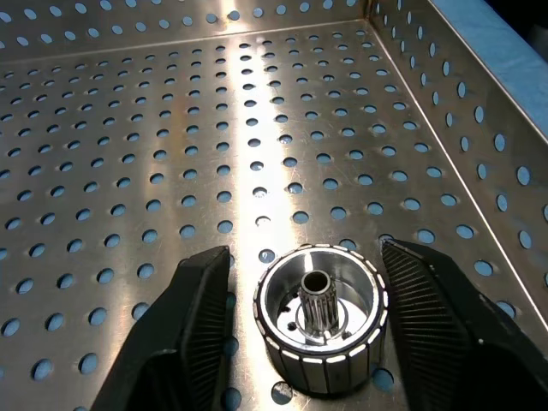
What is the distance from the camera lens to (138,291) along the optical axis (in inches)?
4.69

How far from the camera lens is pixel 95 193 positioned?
14.9 centimetres

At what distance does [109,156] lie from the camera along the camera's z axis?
163 mm

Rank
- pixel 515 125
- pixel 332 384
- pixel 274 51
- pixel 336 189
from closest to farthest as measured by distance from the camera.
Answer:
pixel 332 384, pixel 515 125, pixel 336 189, pixel 274 51

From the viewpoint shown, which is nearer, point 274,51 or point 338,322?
point 338,322

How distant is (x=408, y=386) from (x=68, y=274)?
12.2cm

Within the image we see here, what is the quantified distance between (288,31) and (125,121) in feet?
0.407

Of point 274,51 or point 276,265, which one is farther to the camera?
point 274,51

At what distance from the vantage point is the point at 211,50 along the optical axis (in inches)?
8.62

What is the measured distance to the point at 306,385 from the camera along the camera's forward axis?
0.297 ft

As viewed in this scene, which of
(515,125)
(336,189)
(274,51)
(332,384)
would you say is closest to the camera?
(332,384)

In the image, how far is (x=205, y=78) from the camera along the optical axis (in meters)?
0.199

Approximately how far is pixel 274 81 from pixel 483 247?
0.136 m

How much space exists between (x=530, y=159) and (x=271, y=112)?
114mm

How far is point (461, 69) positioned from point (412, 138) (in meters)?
0.034

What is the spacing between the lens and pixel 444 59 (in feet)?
0.473

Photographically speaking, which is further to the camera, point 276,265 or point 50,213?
point 50,213

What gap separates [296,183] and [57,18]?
0.197 meters

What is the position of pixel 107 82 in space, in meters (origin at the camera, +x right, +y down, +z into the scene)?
(-0.102, -0.076, 0.204)

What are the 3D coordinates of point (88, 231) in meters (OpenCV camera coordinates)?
(-0.076, 0.010, 0.136)

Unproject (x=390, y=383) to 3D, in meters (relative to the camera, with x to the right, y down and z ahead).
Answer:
(0.033, 0.050, 0.094)

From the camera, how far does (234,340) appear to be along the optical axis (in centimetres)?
10.4

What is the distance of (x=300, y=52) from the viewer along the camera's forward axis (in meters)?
0.209
